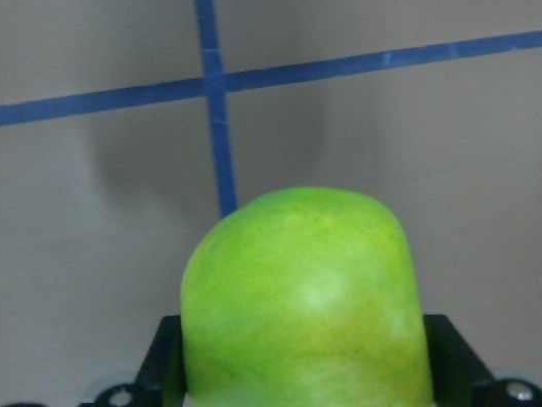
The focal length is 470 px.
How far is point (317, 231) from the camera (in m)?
0.152
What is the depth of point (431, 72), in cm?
28.1
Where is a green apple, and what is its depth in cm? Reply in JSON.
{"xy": [302, 314], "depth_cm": 14.1}
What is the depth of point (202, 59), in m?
0.250
